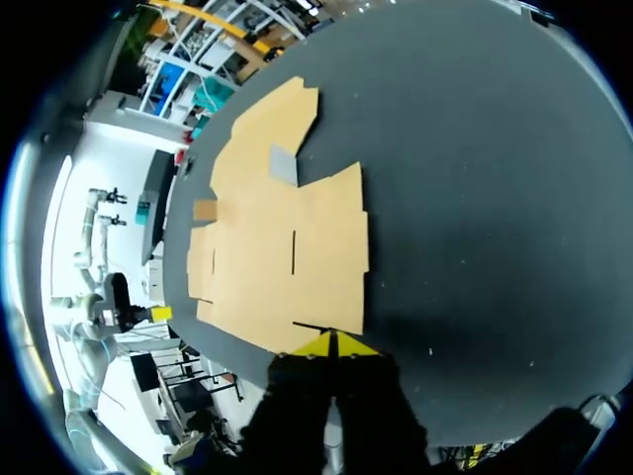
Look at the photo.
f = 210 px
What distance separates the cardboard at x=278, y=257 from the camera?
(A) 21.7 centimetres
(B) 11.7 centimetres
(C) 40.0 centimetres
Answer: (A)
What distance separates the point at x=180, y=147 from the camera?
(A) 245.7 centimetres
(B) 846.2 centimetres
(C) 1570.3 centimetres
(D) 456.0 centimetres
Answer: (A)
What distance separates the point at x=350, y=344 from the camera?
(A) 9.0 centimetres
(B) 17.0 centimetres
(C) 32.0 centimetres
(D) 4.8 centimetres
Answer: (A)
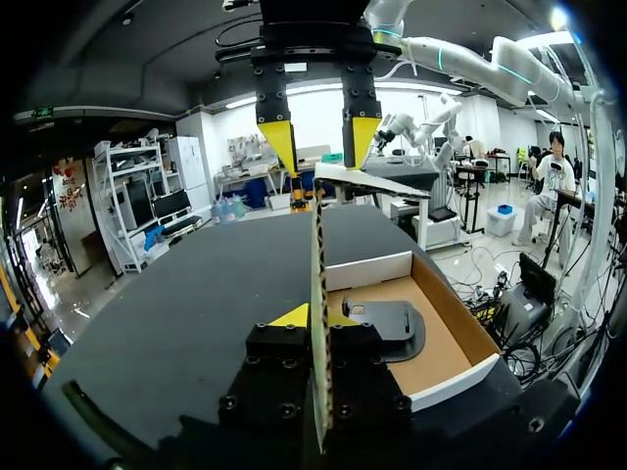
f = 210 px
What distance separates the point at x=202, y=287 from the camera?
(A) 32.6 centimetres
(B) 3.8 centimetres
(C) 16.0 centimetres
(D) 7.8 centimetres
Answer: (A)
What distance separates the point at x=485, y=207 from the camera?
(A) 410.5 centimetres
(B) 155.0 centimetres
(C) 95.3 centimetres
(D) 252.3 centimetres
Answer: (D)
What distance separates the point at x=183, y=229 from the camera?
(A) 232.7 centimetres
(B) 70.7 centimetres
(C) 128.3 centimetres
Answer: (C)
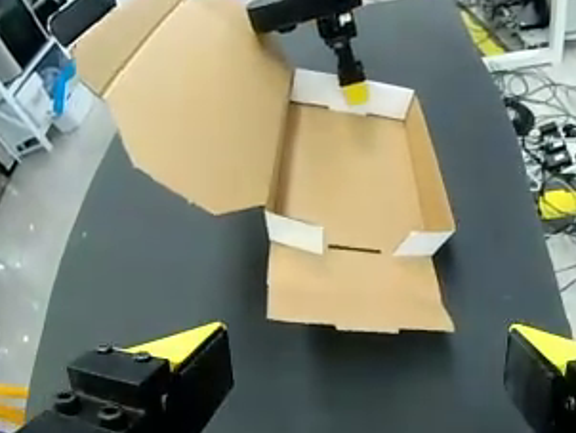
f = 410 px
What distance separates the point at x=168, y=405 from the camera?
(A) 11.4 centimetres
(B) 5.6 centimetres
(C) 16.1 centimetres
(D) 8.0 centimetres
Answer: (D)
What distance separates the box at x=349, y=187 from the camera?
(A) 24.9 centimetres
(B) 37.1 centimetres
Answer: (B)
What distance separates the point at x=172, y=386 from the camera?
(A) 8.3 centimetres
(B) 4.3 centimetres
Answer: (A)
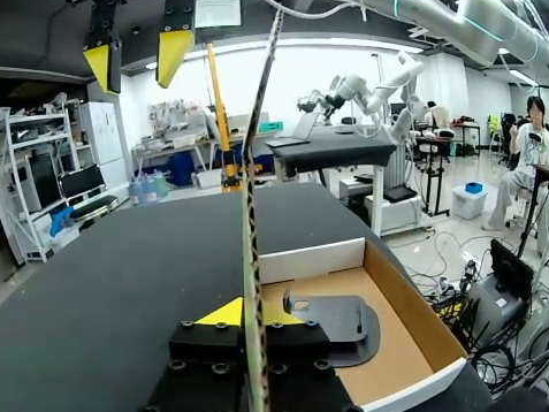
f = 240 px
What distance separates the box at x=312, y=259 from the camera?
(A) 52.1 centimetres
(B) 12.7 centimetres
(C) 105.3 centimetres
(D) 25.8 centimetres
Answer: (D)
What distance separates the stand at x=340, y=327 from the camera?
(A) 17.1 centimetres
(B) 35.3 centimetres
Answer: (A)
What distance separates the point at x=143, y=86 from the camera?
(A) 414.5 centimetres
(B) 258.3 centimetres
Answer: (A)
